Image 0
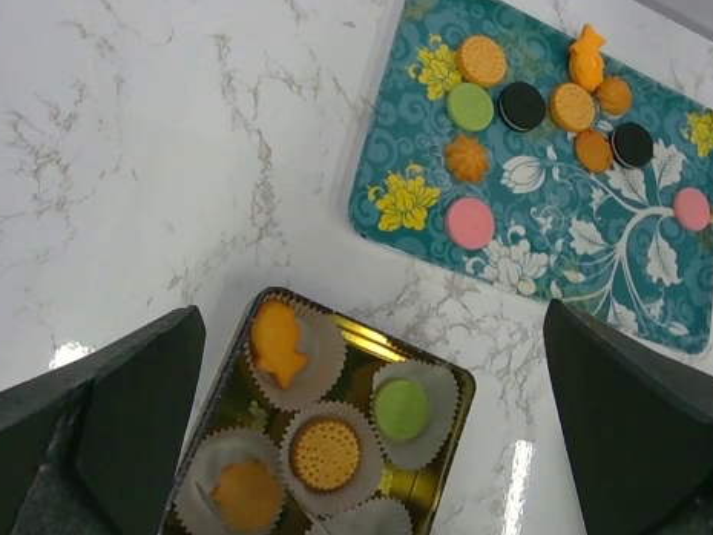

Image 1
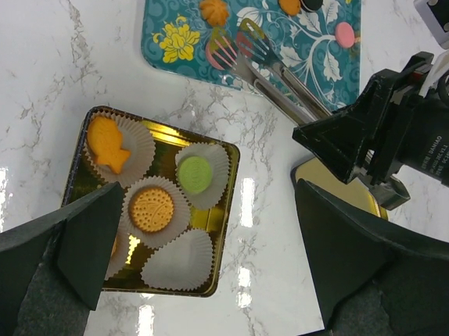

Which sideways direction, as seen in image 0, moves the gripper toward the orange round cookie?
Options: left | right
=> right
